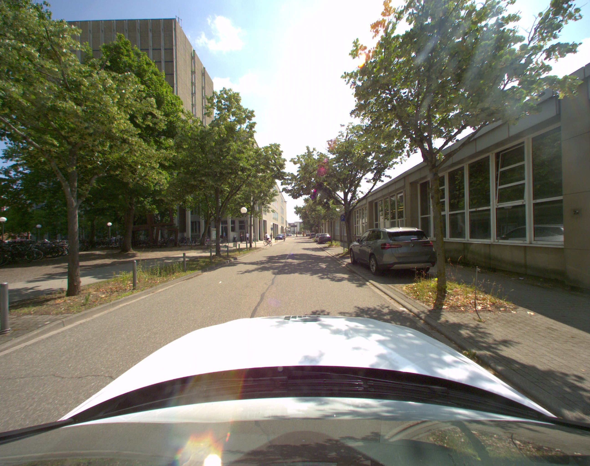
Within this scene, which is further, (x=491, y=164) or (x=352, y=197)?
(x=352, y=197)

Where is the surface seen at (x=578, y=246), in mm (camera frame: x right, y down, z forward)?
(6174, 312, 4885)

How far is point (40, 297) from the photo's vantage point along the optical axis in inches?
200

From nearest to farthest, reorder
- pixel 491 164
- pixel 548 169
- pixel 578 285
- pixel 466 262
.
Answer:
pixel 578 285
pixel 548 169
pixel 491 164
pixel 466 262

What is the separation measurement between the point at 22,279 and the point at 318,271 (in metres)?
10.1

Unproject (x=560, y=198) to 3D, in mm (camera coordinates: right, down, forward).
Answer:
(6145, -773, 5193)

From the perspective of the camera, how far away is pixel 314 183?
14.8 metres

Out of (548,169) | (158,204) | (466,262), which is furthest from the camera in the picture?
(158,204)

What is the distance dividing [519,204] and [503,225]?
2.68 feet

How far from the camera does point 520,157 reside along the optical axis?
6.81m

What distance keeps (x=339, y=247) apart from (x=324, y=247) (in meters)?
1.90

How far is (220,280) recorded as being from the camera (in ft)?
24.6

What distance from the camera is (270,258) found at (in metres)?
14.1

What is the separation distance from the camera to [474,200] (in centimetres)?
857

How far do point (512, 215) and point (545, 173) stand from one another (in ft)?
5.68

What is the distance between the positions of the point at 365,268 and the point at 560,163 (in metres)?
6.09

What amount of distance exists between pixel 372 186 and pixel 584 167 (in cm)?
814

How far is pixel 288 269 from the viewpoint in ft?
31.0

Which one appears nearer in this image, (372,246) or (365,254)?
(372,246)

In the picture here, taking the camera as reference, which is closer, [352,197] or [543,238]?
[543,238]

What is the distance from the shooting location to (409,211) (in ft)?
41.1

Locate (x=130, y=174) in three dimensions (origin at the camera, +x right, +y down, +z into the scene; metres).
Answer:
(-5.62, -1.87, 7.37)

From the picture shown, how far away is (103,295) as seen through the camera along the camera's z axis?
5344 millimetres
